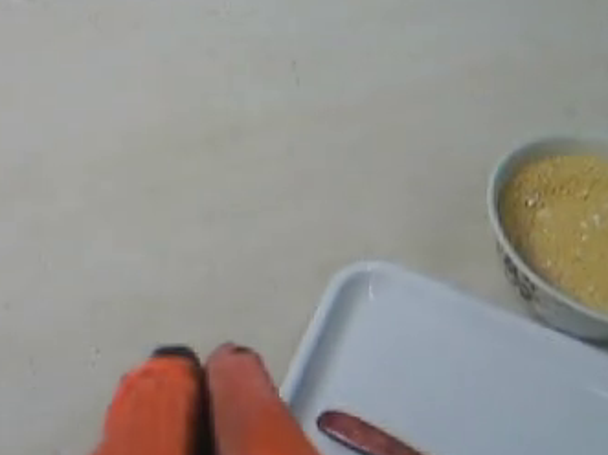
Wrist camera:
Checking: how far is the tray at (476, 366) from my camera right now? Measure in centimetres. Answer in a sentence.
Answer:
The depth of the tray at (476, 366) is 49 cm.
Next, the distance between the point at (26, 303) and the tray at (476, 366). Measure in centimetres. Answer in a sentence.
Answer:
The real-world distance between the point at (26, 303) and the tray at (476, 366) is approximately 24 cm.
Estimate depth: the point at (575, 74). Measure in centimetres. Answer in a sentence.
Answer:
Along the camera's viewing axis, the point at (575, 74) is 65 cm out.
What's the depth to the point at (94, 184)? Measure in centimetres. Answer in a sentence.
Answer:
Relative to the camera, the point at (94, 184) sits at a depth of 53 cm.
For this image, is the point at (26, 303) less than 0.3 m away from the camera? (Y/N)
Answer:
N
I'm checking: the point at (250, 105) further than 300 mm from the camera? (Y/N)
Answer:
Y
